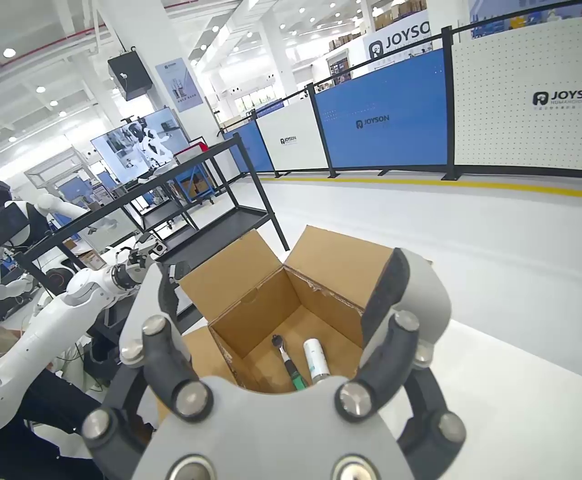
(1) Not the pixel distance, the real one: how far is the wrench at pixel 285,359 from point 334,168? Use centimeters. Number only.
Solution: 289
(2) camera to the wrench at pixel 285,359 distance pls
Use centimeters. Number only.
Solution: 48
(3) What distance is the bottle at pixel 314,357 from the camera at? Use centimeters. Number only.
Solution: 45
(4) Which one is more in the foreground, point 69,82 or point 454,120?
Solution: point 454,120
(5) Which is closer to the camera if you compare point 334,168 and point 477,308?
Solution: point 477,308
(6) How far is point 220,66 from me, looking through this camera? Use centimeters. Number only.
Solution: 459
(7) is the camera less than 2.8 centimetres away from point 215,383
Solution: nope
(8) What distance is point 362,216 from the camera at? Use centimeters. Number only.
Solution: 201
